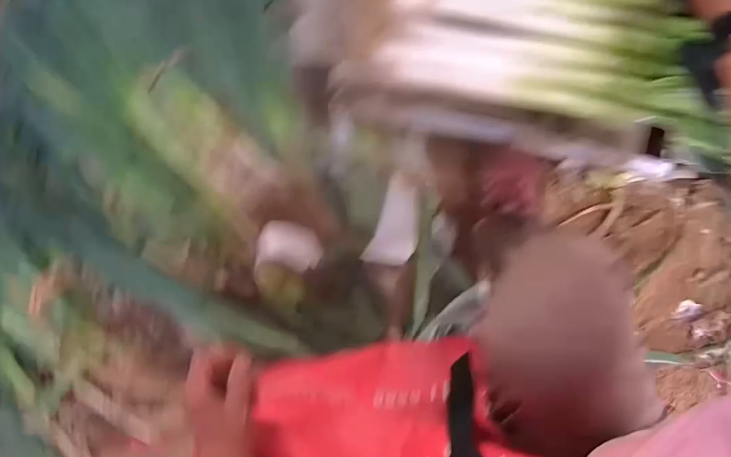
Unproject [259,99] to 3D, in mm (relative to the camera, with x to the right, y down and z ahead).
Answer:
(-180, -206, 667)

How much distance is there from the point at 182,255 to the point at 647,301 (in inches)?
33.25

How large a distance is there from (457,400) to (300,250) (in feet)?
1.067

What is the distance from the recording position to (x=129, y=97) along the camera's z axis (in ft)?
2.058

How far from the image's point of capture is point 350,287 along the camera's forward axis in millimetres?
677

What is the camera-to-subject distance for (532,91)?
434 mm

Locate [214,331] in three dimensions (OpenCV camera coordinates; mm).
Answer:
(-289, 198, 758)

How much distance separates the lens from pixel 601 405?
0.283 metres

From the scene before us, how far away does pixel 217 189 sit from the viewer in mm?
643

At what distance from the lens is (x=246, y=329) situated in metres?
0.731

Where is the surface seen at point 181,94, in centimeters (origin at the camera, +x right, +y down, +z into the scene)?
(-32.2, -21.6, 65.5)

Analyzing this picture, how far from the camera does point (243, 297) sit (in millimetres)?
706

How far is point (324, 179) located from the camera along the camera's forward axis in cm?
65.9

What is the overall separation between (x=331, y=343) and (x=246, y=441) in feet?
1.145

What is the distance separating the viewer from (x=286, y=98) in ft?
2.177
